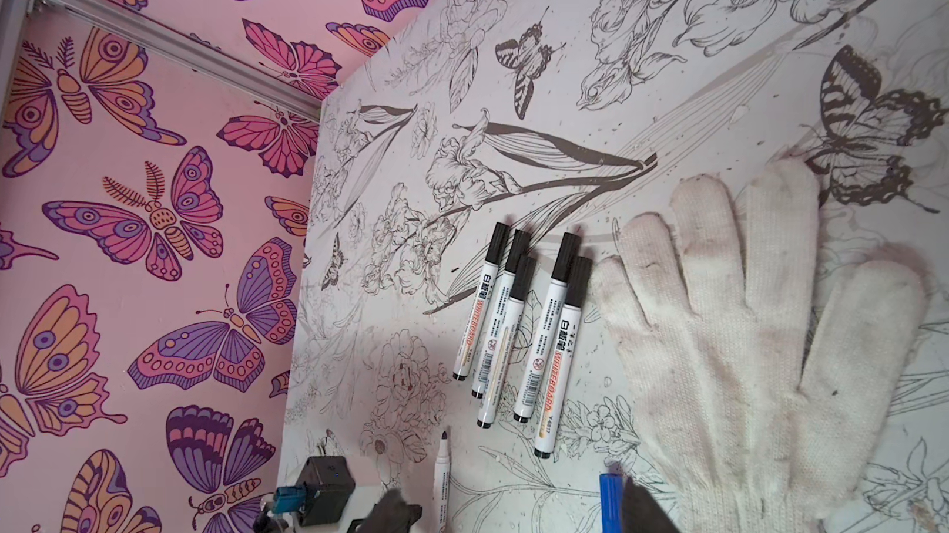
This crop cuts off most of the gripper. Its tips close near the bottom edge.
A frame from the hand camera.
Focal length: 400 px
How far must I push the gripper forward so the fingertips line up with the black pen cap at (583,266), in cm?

19.7 centimeters along the approach axis.

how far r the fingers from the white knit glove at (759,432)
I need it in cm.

Approximately 16.4 centimeters.

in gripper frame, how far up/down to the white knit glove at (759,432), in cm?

You'd move 6.3 centimeters down.

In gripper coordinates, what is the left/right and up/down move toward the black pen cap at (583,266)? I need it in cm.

Shift 4.8 centimeters to the right and 2.6 centimeters down.

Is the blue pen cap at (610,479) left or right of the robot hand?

Should be right.

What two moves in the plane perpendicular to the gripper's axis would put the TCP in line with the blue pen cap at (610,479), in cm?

To line the gripper up with the blue pen cap at (610,479) in its own frame, it should move 6.0 centimeters to the right and 12.3 centimeters down.

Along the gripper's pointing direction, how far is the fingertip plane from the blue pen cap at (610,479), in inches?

Roughly 4.3 inches ahead of the tips.

